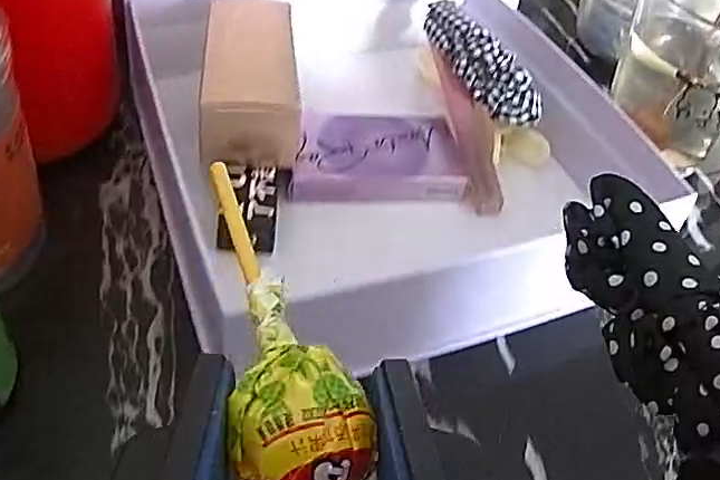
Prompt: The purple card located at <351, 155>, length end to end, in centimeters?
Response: 8.4 centimeters.

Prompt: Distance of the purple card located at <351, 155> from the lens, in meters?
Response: 0.335 meters.

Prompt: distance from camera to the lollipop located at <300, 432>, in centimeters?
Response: 10.2 centimeters.

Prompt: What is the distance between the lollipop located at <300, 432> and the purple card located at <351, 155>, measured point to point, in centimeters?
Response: 24.2 centimeters.

